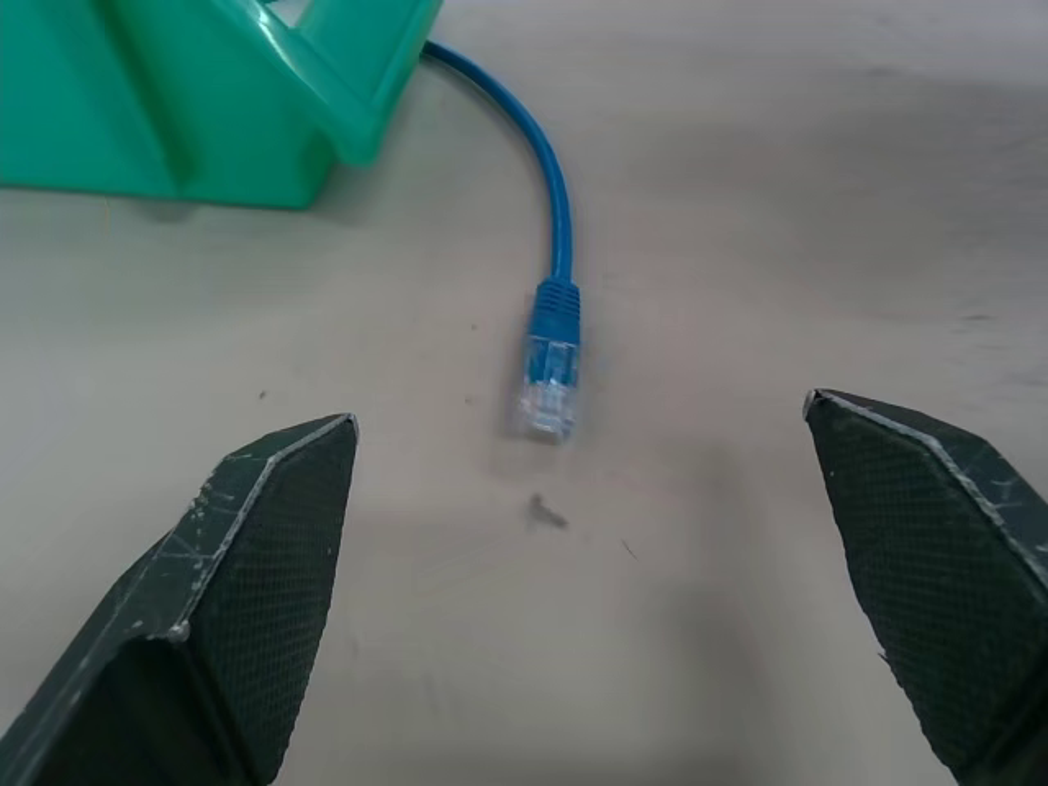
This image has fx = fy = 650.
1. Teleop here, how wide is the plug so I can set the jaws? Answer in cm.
1.1
